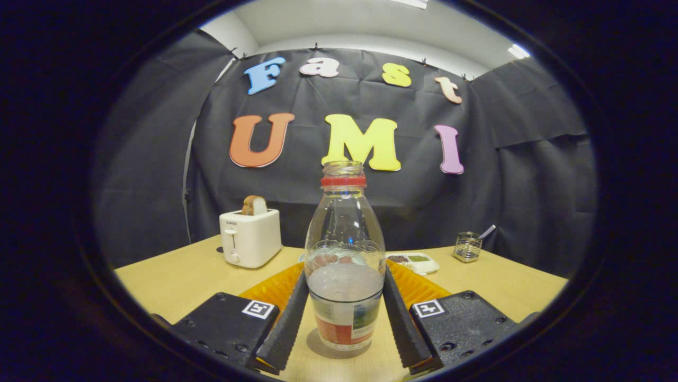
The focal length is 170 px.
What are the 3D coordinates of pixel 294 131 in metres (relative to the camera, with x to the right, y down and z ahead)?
(-0.215, -0.334, 0.692)

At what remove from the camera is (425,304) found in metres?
0.06

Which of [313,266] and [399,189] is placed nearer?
[313,266]

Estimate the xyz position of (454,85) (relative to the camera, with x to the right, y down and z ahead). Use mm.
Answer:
(786, -912, 775)

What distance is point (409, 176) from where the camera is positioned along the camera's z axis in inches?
28.12

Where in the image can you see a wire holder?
(467, 247)

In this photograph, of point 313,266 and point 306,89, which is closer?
point 313,266

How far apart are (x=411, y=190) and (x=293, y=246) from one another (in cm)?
56.4

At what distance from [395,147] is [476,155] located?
0.54 metres

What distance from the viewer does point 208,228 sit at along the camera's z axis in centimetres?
64.9

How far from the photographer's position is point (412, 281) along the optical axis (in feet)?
0.33

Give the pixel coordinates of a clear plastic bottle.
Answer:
(344, 265)

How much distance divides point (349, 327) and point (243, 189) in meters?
0.73

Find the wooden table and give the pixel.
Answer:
[175, 281]

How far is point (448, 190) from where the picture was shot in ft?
2.41

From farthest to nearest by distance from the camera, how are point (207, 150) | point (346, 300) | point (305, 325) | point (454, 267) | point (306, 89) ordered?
point (306, 89) > point (207, 150) > point (454, 267) > point (305, 325) > point (346, 300)

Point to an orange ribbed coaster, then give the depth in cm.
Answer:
[270, 289], 8.9 cm

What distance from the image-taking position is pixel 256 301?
6.7 cm

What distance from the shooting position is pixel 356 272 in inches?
3.80

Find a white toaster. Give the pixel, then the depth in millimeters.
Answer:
(250,236), 375 millimeters

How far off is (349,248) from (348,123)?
74.3cm

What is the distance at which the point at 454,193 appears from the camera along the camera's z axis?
2.422 ft
